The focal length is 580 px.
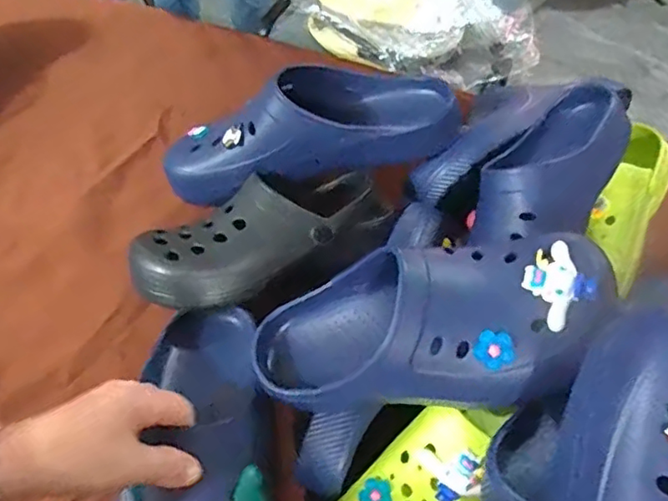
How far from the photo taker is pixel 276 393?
0.410 m

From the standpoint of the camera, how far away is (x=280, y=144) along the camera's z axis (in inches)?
22.06

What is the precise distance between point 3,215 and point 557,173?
580 mm

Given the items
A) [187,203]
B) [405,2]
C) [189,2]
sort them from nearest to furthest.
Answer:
[187,203] < [405,2] < [189,2]

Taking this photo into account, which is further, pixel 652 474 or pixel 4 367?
pixel 4 367

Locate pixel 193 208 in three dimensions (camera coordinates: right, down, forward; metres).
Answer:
(-0.154, -0.046, 0.628)

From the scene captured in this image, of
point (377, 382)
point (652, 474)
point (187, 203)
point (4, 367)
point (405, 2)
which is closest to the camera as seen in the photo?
point (652, 474)

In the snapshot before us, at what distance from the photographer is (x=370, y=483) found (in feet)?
1.404

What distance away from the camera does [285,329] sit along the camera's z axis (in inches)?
17.86

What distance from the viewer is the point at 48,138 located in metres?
0.710

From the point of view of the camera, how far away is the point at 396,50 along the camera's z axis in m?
1.053

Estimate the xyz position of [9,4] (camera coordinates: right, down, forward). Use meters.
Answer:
(-0.451, -0.342, 0.798)

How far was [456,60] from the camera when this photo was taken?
1.141 metres

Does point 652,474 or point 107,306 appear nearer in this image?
point 652,474

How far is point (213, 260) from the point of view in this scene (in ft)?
1.713

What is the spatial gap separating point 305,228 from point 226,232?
0.237 feet

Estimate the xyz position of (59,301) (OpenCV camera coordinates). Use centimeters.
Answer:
(-27.5, 5.1, 57.6)

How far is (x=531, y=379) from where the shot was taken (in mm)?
376

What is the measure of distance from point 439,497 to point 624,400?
182 millimetres

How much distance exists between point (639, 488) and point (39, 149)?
0.699 m

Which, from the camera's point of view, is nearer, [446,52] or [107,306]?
[107,306]

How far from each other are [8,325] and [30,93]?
33.7 cm

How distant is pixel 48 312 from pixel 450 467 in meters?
0.409
